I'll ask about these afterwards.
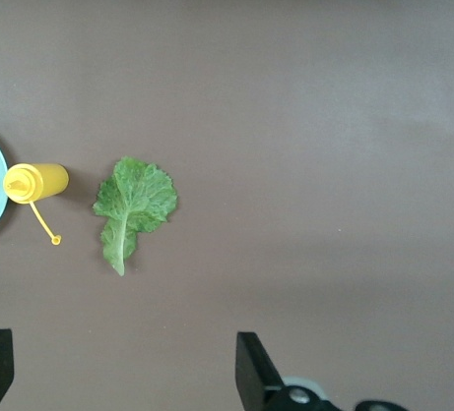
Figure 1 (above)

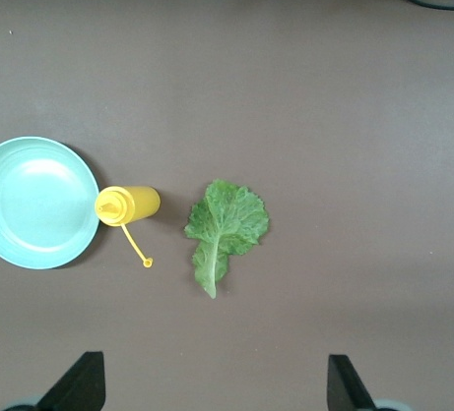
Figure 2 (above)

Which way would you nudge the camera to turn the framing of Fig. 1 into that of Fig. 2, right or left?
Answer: Left.
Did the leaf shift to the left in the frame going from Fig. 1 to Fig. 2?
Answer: No.
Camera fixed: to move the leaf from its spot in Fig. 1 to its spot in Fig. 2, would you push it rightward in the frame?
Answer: Yes.
